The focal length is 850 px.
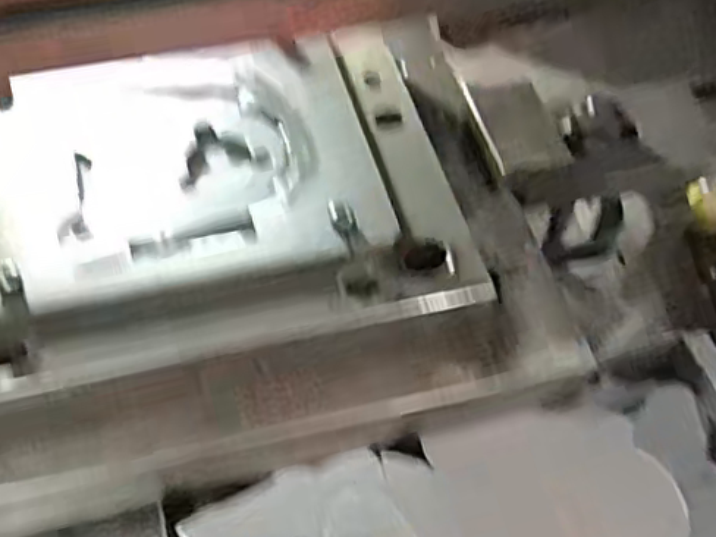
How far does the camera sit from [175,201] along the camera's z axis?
1.612 feet

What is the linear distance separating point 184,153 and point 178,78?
67mm

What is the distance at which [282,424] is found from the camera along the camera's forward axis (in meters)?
0.48

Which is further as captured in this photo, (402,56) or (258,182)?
(402,56)

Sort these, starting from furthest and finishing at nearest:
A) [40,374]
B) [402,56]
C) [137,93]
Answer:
[402,56] > [137,93] > [40,374]

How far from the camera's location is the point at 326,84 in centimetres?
54.9

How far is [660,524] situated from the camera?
503 mm

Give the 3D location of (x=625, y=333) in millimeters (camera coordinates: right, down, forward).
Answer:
(214, 52, 691)

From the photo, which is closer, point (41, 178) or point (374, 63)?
point (41, 178)

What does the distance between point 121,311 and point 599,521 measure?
0.30 m

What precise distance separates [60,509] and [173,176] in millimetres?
211

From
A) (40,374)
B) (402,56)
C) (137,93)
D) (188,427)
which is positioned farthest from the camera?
(402,56)

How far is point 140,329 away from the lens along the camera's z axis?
439mm

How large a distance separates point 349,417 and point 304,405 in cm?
3.0

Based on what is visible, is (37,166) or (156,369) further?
(37,166)

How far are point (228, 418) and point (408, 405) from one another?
106 millimetres

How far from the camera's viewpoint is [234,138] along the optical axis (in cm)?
52.3

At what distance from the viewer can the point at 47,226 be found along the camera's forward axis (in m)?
0.47

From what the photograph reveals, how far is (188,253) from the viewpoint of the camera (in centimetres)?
46.5

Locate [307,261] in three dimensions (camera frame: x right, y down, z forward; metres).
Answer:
(-0.028, -0.004, 0.464)

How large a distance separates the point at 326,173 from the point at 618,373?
290 mm

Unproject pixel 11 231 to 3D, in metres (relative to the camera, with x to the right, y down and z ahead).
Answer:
(-0.191, -0.021, 0.464)

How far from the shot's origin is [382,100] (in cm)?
54.9
